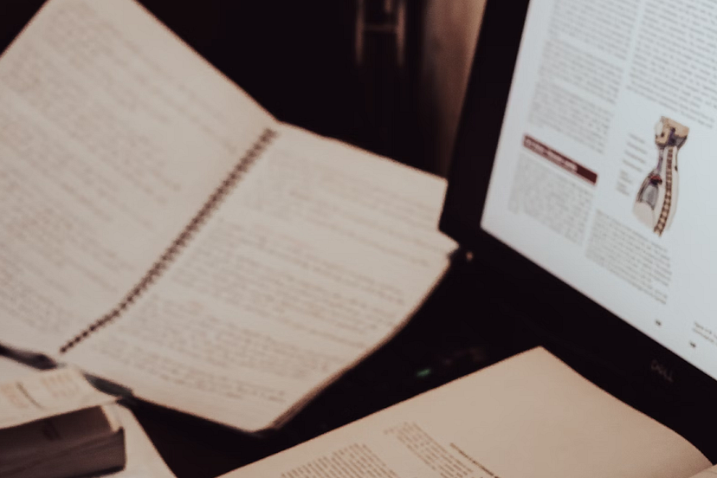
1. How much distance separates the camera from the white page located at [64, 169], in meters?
Depth: 1.455 meters.
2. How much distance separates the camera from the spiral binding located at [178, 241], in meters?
Depth: 1.427 meters.
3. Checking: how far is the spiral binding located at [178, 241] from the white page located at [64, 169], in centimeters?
Around 11.1 centimeters, point to point.
